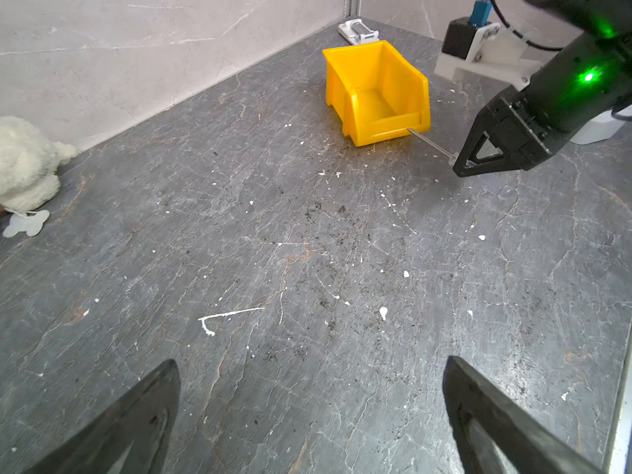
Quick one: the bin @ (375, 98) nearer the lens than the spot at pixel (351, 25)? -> Yep
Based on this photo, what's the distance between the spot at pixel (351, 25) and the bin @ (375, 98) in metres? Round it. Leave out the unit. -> 0.31
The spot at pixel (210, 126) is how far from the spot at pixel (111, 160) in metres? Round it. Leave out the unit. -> 0.17
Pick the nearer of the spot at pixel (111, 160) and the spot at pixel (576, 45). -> spot at pixel (576, 45)
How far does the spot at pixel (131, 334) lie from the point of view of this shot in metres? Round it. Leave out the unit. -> 0.28
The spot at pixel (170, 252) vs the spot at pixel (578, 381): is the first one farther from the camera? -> Yep
